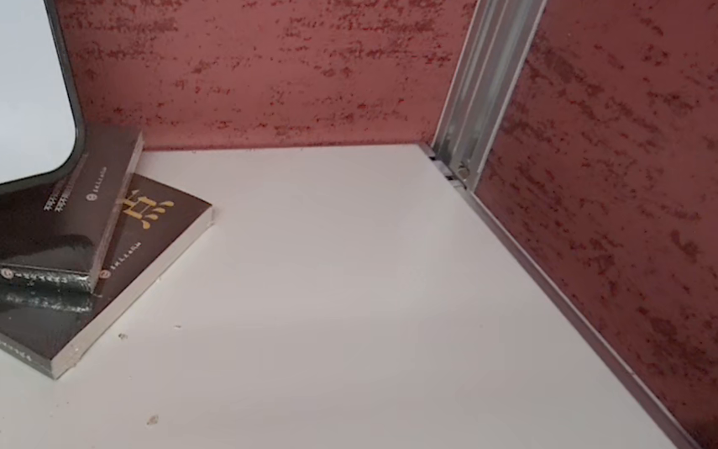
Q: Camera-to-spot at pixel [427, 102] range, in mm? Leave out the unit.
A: 527
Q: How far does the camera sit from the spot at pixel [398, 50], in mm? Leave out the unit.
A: 491
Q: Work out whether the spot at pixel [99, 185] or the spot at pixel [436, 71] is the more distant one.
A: spot at pixel [436, 71]
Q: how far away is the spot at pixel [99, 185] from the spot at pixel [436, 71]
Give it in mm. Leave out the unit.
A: 304
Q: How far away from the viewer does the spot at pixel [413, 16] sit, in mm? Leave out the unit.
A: 483
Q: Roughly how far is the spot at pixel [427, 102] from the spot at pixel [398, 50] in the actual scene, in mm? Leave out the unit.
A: 55
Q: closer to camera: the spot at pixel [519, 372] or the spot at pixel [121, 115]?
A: spot at pixel [519, 372]
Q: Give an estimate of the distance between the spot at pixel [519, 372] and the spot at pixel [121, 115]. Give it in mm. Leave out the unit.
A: 324
